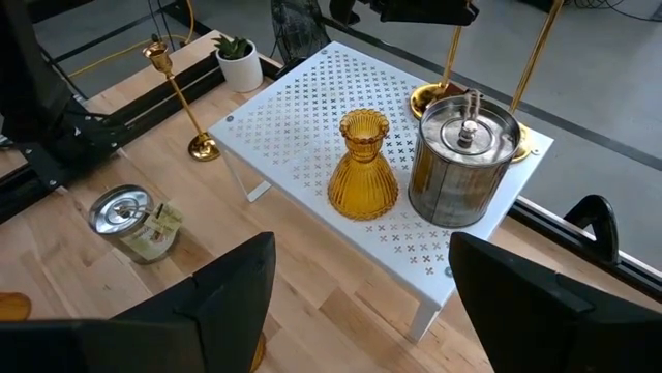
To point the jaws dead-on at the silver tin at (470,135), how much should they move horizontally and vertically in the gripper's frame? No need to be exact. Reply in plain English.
Adjust 4 inches right and 0 inches up.
